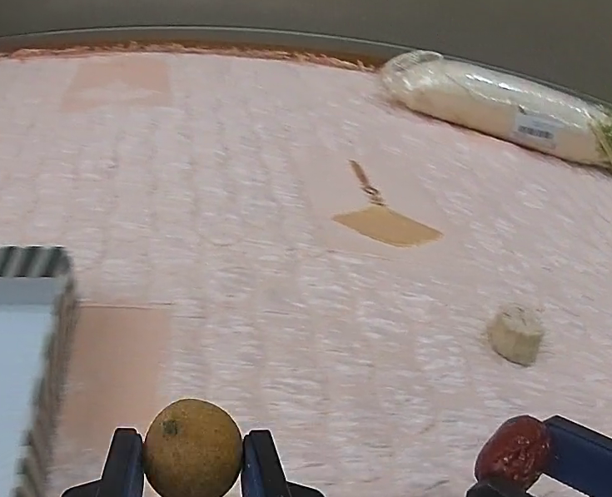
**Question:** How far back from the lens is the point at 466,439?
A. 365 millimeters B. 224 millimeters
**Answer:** B

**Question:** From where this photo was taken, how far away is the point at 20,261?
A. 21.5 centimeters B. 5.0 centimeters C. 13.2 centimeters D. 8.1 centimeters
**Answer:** A

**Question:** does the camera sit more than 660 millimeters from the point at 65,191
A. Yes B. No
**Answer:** B

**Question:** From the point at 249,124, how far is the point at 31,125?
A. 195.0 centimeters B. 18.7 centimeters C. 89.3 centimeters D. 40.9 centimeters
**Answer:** B

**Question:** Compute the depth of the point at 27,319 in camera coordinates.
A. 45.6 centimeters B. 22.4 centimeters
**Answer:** B

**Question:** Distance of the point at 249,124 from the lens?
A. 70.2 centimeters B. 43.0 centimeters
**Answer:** B

